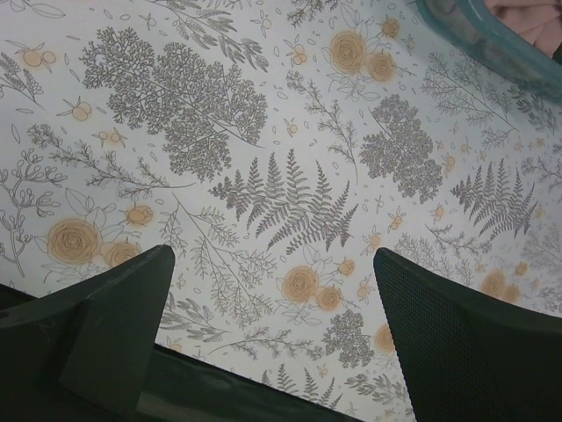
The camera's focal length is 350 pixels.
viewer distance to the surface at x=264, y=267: 13.6 inches
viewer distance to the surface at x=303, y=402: 15.4 inches
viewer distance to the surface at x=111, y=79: 10.7 inches
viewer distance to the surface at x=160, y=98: 11.2 inches
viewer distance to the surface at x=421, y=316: 4.0 inches
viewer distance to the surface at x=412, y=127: 14.7 inches
